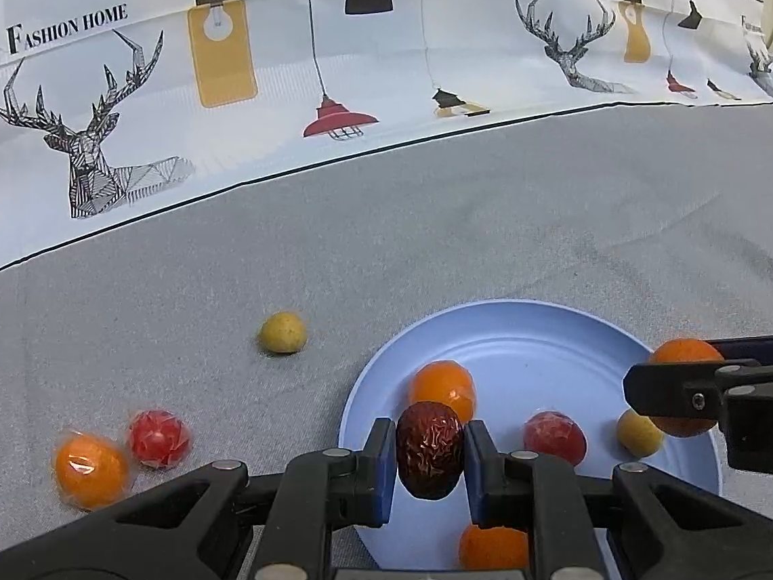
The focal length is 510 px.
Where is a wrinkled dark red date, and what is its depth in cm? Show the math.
Location: (430, 430)
Edge pixels: (429, 402), (429, 499)
Size in the image = 499 - 402 = 97 px
Real size ~ 2.9 cm
Depth = focal length * real size / size in the image = 510 * 2.9 / 97 = 15.2 cm
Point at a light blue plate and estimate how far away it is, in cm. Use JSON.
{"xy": [532, 357], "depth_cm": 30.3}
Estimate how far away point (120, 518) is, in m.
0.068
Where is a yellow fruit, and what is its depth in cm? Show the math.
Location: (283, 335)
Edge pixels: (282, 312), (282, 354)
Size in the image = 354 - 312 = 42 px
Real size ~ 2.5 cm
Depth = focal length * real size / size in the image = 510 * 2.5 / 42 = 30.4 cm
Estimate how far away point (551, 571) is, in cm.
6.2
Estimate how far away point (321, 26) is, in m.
0.472
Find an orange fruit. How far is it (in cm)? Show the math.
Location: (441, 381)
Edge pixels: (414, 375), (475, 398)
Size in the image = sqrt((475 - 414)**2 + (398 - 375)**2) = 65 px
Real size ~ 3.4 cm
Depth = focal length * real size / size in the image = 510 * 3.4 / 65 = 26.7 cm
